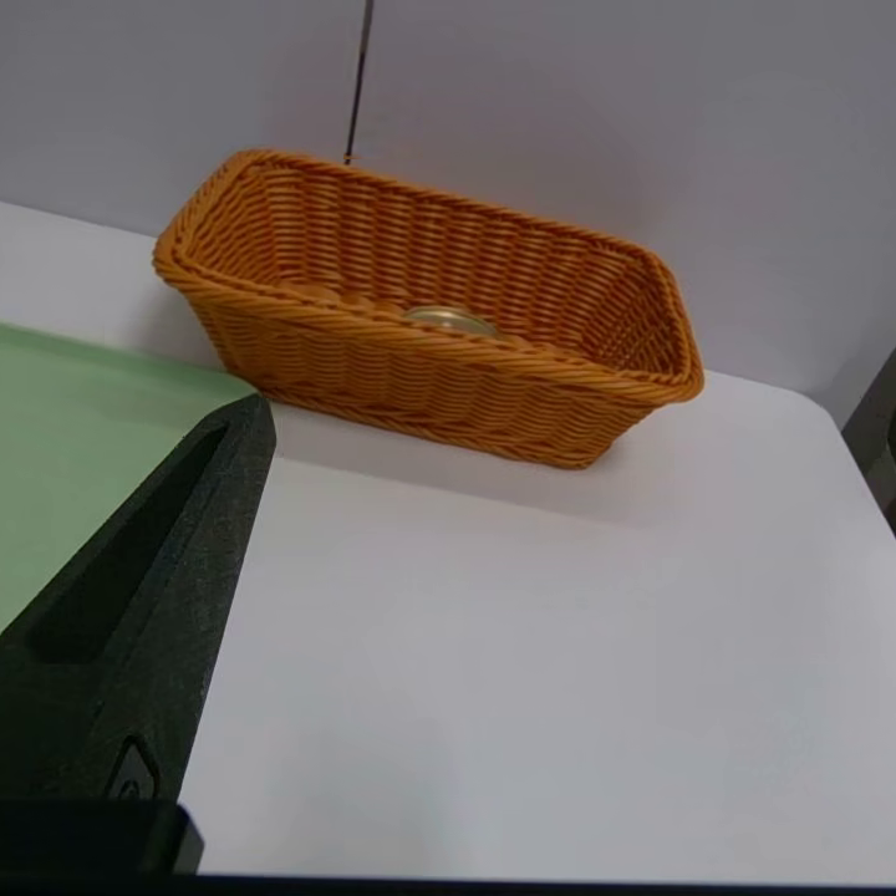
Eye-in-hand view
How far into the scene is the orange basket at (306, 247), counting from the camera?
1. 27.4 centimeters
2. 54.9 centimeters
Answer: 2
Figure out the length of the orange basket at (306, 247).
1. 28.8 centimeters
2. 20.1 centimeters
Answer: 1
